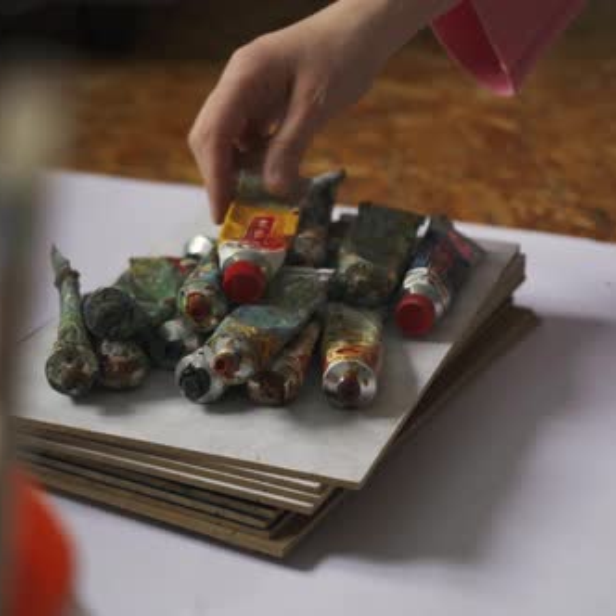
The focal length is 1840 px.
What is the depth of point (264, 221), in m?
1.12
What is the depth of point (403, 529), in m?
0.98
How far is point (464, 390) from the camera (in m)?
1.10
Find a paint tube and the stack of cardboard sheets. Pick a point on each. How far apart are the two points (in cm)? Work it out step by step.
Paint tube: at (69, 334), depth ≈ 103.7 cm
Stack of cardboard sheets: at (249, 440), depth ≈ 98.6 cm
Difference across the image ≈ 11.6 cm
Depth difference = 103.7 − 98.6 = 5.1 cm
Distance = √(difference across the image² + depth difference²) = √(11.6² + 5.1²) = 12.7 cm
